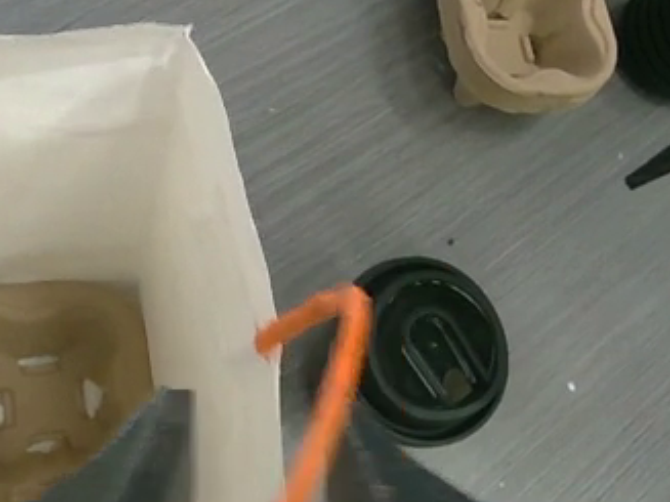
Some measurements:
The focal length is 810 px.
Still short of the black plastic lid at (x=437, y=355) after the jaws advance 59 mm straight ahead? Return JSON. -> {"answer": true}
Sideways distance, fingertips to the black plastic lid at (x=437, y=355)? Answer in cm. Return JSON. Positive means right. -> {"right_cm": 8.0}
